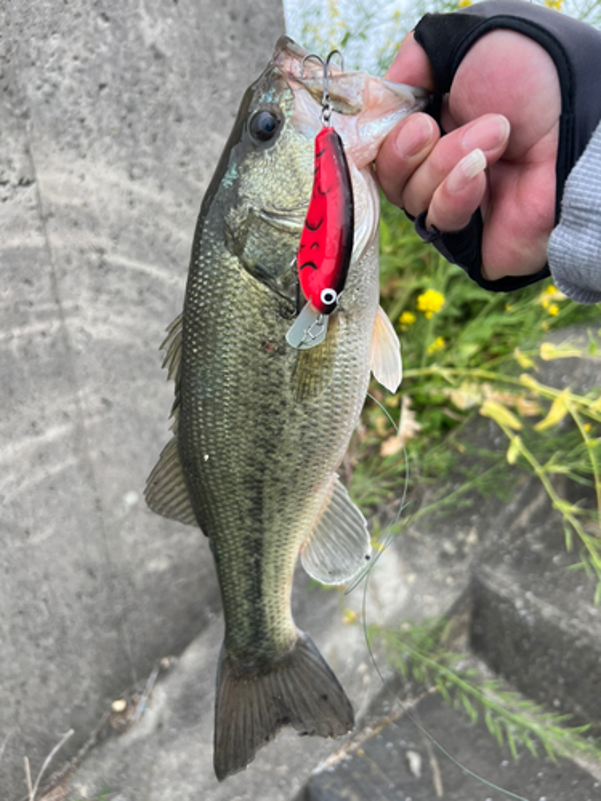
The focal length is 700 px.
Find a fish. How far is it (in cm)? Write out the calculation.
Position in the image: (274, 396)
Edge pixels: (242, 768), (294, 44)
Apparent span = sqrt((294 - 242)^2 + (768 - 44)^2) = 726 px
Actual span ≈ 30.1 cm
Distance from the camera = focal length * actual span / apparent span = 700 * 30.1 / 726 = 29.0 cm
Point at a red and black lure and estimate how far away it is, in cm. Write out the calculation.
Position in the image: (326, 233)
Edge pixels: (313, 345), (335, 50)
Apparent span = sqrt((335 - 313)^2 + (345 - 50)^2) = 296 px
Actual span ≈ 9.8 cm
Distance from the camera = focal length * actual span / apparent span = 700 * 9.8 / 296 = 23.2 cm
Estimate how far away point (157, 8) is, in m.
0.352
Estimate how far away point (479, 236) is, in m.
0.318
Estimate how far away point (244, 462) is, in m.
0.296
